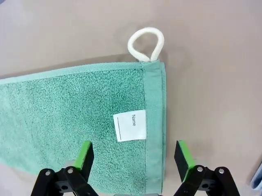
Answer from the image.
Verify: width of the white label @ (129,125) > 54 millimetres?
No.
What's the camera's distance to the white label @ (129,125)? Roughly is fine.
149 millimetres.
